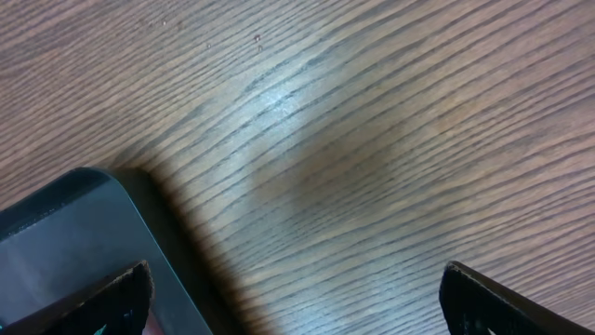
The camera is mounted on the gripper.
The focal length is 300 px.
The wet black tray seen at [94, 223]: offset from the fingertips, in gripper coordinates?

Move 14.6 cm left, 5.7 cm down and 10.7 cm forward.

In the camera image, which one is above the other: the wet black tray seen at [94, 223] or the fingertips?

In the camera image, the wet black tray seen at [94, 223] is above the fingertips.

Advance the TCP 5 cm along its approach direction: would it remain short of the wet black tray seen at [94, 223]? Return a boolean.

True

